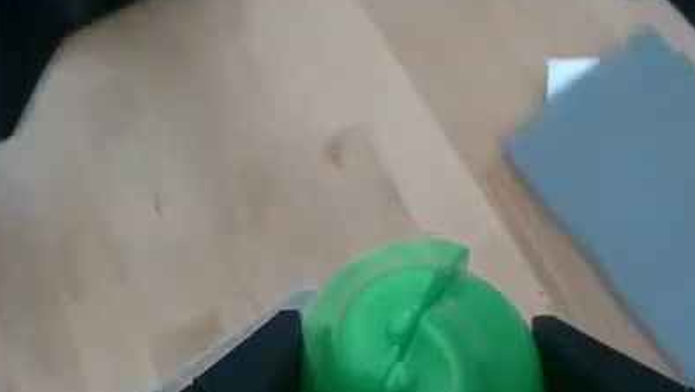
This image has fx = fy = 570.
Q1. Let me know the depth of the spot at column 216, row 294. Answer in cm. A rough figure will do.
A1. 37 cm from the camera.

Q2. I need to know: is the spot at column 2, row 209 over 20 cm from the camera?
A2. yep

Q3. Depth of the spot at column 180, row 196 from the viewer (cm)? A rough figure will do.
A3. Estimated at 40 cm.

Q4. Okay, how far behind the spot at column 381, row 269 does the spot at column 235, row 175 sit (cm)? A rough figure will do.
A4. Around 31 cm deeper.

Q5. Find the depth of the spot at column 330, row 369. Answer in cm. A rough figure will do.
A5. The spot at column 330, row 369 sits about 9 cm away.

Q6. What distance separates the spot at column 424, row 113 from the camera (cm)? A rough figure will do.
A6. Looks like 39 cm.

